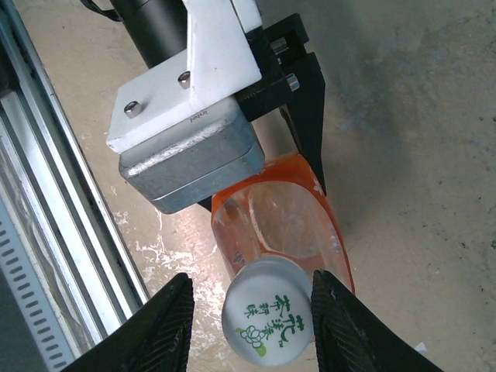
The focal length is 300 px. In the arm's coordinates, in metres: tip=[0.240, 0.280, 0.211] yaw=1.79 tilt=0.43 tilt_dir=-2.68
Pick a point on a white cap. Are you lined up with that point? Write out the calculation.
White cap: at (267, 327)
Going straight down, the gripper lands at: (253, 283)
Offset right in the picture ≈ 0.004 m
Offset up in the picture ≈ -0.013 m
Picture right, in the arm's axes = (cos(yaw), sin(yaw)) = (cos(1.79), sin(1.79)) = (-0.217, 0.976)
Picture up, in the arm's axes = (-sin(yaw), cos(yaw)) = (-0.976, -0.217)
Move = offset right × picture right + offset up × picture up = 0.004 × (-0.217, 0.976) + (-0.013) × (-0.976, -0.217) = (0.012, 0.007) m
New position = tip + move = (0.240, 0.280) + (0.012, 0.007) = (0.252, 0.287) m
Distance to move = √(0.012² + 0.007²) = 0.014 m
Lined up (within 0.02 m)? 0.014 < 0.02, so yes
